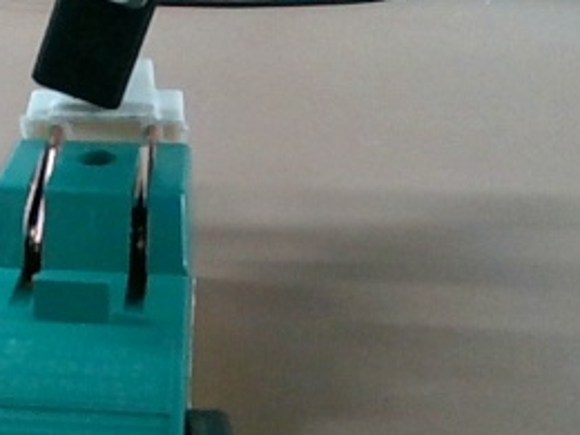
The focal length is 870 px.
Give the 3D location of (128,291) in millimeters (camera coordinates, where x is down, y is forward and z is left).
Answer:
(15, 173, 33)

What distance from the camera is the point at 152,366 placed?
150mm

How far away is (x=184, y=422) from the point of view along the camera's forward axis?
14.2 cm

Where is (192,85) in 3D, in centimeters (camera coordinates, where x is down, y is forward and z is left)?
(-6.0, 39.2, 4.5)

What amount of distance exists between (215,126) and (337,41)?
5.70 inches

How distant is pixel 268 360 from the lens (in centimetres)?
21.0

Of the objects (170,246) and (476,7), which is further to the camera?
(476,7)

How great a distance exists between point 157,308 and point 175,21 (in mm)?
351

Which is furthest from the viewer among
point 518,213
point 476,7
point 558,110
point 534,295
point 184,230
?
point 476,7

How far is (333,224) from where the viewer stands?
0.905ft

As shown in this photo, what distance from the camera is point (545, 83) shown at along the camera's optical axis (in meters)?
0.417

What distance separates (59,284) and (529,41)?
14.83 inches

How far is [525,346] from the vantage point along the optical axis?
0.225 meters

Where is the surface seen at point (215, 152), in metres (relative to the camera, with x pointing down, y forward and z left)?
(-0.024, 0.323, 0.028)

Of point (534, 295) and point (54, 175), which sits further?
point (534, 295)

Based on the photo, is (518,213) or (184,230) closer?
(184,230)

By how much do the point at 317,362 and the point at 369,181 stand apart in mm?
109

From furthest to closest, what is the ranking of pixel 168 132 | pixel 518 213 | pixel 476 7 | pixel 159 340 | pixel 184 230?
pixel 476 7
pixel 518 213
pixel 168 132
pixel 184 230
pixel 159 340

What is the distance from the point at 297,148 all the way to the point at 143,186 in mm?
150

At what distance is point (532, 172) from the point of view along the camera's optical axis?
0.322 m

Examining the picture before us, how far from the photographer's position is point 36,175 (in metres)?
0.180

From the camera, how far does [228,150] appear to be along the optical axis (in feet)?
1.068

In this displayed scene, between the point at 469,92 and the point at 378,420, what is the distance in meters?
0.235
